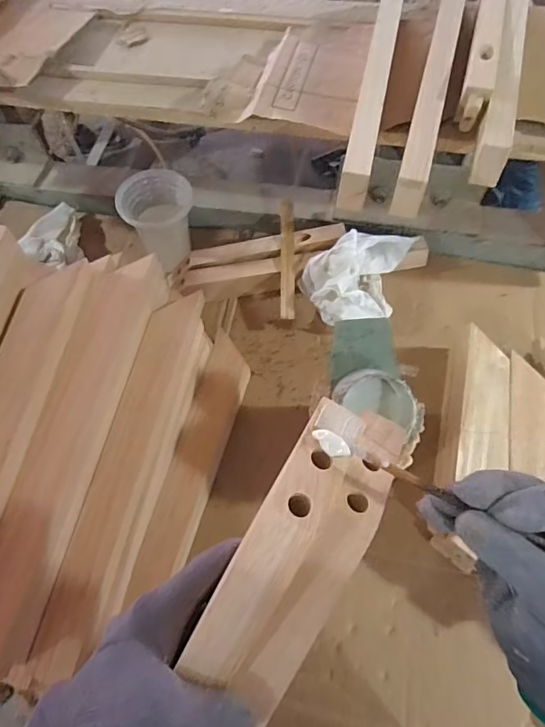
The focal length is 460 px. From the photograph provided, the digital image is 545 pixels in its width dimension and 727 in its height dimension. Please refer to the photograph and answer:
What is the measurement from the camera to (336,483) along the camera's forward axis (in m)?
0.24

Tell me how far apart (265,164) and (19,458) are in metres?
1.97

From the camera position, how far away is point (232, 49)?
2.325ft

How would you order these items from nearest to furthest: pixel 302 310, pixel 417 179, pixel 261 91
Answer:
1. pixel 417 179
2. pixel 261 91
3. pixel 302 310

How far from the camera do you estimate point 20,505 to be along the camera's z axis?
44.7 centimetres

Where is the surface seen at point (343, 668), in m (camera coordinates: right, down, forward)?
(0.082, 0.356, 0.559)

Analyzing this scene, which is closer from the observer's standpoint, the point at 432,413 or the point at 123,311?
the point at 123,311

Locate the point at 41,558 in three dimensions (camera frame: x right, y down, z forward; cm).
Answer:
(-21.7, 18.2, 43.6)

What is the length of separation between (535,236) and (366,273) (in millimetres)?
303

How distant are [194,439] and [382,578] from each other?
0.30 metres

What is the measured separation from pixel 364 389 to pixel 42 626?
406 mm

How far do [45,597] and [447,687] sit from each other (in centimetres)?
45.5

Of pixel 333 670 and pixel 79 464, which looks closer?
pixel 79 464

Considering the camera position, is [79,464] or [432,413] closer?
[79,464]

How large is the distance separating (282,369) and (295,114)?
358mm

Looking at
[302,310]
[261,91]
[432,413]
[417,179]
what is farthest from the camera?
[302,310]

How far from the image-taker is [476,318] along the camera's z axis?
2.512ft

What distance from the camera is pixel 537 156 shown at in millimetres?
584

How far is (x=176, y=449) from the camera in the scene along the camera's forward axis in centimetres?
61.2

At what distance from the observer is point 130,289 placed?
0.56 m

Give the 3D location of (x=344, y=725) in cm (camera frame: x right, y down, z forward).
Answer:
(8.0, 40.5, 53.8)

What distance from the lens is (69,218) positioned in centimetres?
84.4

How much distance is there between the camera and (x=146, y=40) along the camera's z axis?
72.2cm
